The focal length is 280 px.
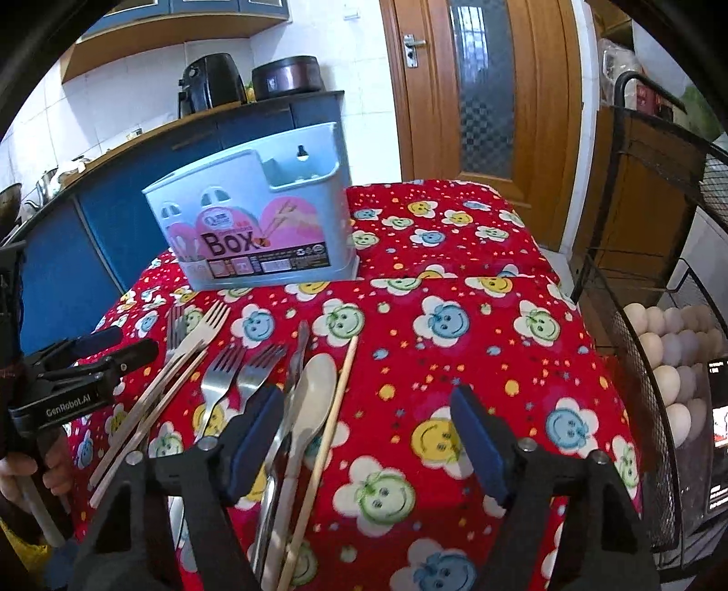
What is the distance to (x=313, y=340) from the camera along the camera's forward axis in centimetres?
20.1

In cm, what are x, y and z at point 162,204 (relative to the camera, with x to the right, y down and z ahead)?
(-19.0, -10.5, 19.5)

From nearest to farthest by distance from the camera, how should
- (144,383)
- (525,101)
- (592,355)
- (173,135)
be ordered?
1. (592,355)
2. (144,383)
3. (173,135)
4. (525,101)

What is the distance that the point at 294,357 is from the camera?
191mm

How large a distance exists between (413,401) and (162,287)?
1.220 ft

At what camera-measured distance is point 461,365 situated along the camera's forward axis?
162 millimetres

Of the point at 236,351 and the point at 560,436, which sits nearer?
the point at 560,436

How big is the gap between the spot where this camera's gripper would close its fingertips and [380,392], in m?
0.035

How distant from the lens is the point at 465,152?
1.092 meters

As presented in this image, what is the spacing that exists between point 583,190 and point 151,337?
150.6cm

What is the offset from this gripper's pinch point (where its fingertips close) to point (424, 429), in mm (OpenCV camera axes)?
(30, 24, 9)

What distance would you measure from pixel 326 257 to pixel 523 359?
17.1cm

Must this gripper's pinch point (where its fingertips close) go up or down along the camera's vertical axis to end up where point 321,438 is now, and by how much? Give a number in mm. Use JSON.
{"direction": "down", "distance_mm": 32}

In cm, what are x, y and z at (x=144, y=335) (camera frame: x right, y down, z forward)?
(-23.5, 2.1, 22.9)

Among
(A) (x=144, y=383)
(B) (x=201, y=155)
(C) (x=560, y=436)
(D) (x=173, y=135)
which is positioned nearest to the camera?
(C) (x=560, y=436)

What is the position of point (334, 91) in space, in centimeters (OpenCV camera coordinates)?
(-14.6, -107.1, 100.8)

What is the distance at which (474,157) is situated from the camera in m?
1.091

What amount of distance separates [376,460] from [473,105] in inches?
53.70

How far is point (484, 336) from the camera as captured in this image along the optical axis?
0.177 meters

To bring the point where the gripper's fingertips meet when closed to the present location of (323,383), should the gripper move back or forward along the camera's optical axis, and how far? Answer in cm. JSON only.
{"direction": "forward", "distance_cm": 3.4}

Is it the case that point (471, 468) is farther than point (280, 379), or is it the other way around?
point (280, 379)

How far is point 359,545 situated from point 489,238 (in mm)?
296

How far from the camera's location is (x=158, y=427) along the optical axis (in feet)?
0.510

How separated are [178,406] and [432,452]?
0.179m

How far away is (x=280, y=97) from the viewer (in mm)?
763

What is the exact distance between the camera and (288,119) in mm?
860

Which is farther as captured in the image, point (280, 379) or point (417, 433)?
point (280, 379)
